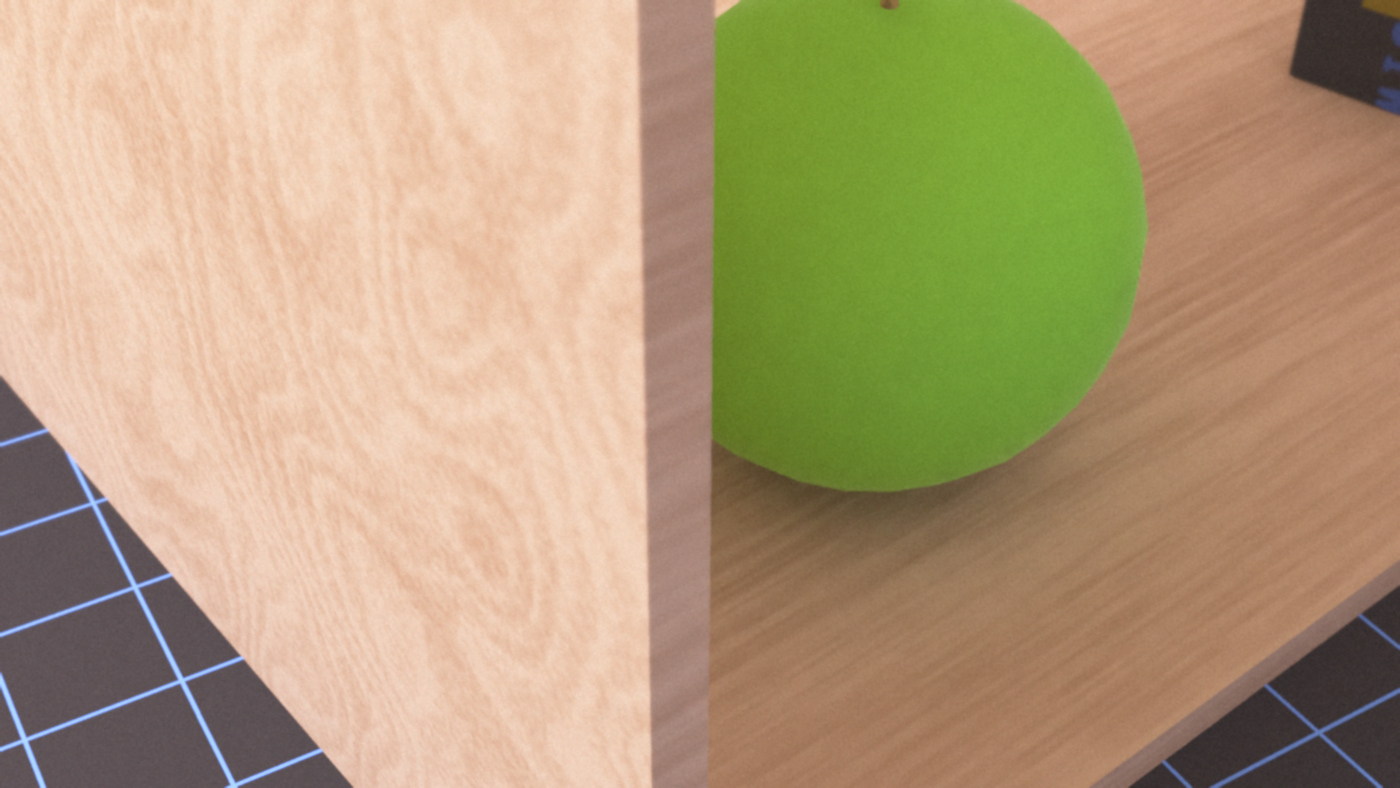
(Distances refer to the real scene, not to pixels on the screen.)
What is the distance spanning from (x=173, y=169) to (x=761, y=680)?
0.334 ft

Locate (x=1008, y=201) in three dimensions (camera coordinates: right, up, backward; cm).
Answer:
(3.9, 2.4, -23.5)

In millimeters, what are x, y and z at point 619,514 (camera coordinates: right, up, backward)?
(-7, -10, -151)

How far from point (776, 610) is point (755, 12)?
0.271ft

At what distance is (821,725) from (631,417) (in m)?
0.110

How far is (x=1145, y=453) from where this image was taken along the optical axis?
28.7 cm

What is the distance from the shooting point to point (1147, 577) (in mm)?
265

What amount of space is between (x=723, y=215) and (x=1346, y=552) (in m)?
0.106

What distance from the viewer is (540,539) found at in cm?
16.5

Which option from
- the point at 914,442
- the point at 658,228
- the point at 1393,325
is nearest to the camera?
the point at 658,228

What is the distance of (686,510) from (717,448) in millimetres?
137

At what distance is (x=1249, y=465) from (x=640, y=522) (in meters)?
0.163

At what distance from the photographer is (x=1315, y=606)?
0.854ft

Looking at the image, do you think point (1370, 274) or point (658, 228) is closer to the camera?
point (658, 228)

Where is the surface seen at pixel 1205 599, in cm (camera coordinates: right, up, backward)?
(7.1, -2.9, -26.1)

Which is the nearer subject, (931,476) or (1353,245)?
(931,476)

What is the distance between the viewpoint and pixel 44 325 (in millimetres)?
276

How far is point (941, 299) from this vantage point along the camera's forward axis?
0.769ft

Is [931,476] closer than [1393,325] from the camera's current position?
Yes

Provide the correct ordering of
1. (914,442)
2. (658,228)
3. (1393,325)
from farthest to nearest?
(1393,325), (914,442), (658,228)

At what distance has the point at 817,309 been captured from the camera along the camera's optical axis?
236mm

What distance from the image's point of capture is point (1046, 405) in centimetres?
25.1

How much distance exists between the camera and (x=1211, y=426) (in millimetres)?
292
